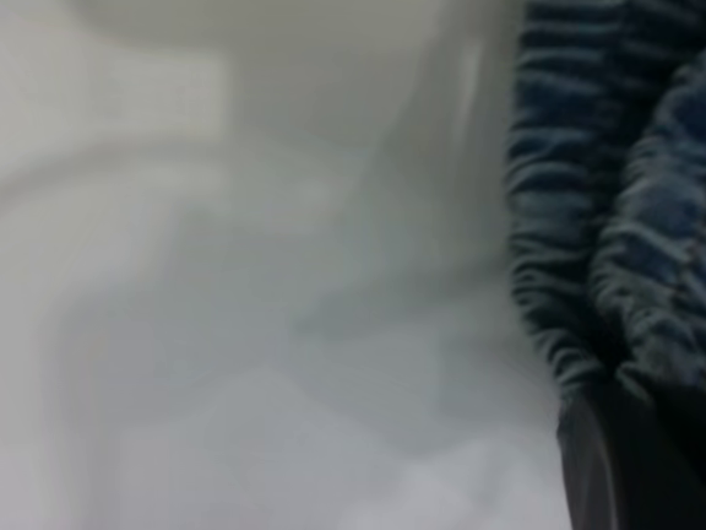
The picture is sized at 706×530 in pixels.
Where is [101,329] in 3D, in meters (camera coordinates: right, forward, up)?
(-0.052, 0.155, -0.013)

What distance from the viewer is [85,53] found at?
14.7cm

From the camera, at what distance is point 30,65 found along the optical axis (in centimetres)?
14.5

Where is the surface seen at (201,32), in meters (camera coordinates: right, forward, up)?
(-0.030, 0.149, 0.046)

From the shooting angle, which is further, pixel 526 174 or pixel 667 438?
pixel 526 174

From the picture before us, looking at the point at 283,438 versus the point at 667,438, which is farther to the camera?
the point at 283,438

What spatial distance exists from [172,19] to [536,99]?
7.3cm

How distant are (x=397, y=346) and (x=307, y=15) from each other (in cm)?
7.2

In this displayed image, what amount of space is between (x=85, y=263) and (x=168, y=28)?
4.9 centimetres

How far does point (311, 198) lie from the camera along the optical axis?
0.157 meters

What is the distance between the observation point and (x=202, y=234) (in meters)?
0.155

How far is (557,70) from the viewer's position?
148 mm

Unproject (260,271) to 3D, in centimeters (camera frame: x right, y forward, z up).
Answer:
(-2.0, 15.8, -0.1)

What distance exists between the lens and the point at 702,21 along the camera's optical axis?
0.143 m

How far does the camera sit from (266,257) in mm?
158

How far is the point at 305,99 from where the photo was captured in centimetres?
15.4

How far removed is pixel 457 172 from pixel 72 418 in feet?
0.315

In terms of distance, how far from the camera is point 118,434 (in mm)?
159

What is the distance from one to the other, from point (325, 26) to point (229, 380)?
76mm

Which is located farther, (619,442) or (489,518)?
(489,518)

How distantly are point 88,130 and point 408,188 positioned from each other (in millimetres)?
66
